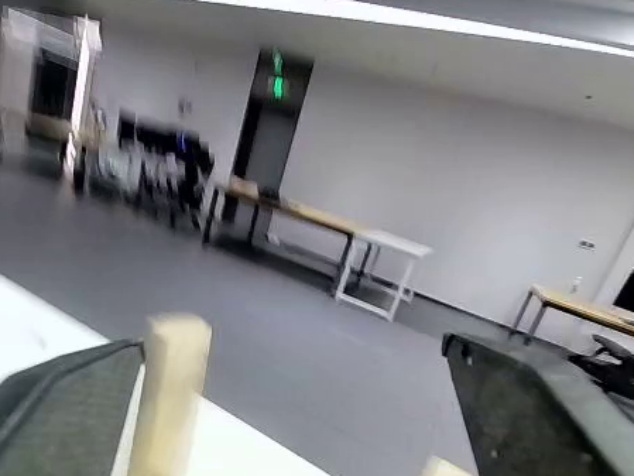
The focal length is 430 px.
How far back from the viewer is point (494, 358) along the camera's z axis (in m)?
0.078

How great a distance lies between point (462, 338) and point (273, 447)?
42.3cm

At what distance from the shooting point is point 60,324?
1.838 feet

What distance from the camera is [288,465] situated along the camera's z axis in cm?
43.1

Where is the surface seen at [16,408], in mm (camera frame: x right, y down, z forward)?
(-43, 24, 57)

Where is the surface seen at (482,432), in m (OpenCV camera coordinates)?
(0.032, 0.037, 0.078)

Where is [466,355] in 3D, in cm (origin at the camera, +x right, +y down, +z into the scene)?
(3.2, 2.5, 8.9)

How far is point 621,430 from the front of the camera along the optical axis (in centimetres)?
5.8

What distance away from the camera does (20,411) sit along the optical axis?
5.7cm

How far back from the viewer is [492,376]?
7.7 centimetres

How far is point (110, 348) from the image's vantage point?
3.22 inches

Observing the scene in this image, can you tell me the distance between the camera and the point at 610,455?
5.4 cm

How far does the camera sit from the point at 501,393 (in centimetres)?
7.4
